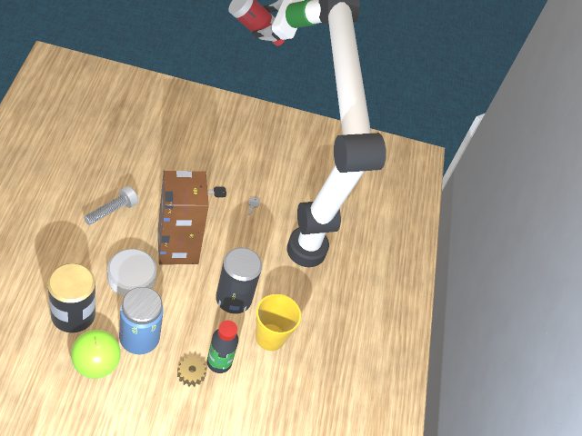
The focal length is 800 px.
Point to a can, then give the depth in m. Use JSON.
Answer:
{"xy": [72, 297], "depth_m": 1.256}

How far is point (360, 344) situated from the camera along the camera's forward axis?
1.431 meters

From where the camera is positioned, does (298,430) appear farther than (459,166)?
No

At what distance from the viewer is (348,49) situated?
1.389m

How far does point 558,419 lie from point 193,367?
0.610m

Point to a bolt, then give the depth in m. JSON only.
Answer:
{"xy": [111, 206], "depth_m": 1.474}

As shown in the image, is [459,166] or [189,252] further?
[459,166]

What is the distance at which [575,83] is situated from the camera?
3.937 feet

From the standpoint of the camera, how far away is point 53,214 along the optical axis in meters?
1.470

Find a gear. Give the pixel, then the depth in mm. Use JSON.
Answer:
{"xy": [189, 375], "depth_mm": 1315}

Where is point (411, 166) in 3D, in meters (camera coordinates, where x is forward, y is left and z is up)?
(1.712, -0.258, 0.110)

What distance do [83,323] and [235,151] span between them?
505mm

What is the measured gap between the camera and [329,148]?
1698 mm

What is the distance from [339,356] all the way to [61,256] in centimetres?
52.6

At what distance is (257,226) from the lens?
1.542 metres

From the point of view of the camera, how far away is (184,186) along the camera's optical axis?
1335 mm

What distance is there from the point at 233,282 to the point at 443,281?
0.535 m

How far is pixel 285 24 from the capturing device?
161.2 cm

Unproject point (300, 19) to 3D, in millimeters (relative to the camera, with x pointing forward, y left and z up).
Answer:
(1580, -19, 394)

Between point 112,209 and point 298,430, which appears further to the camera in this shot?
point 112,209
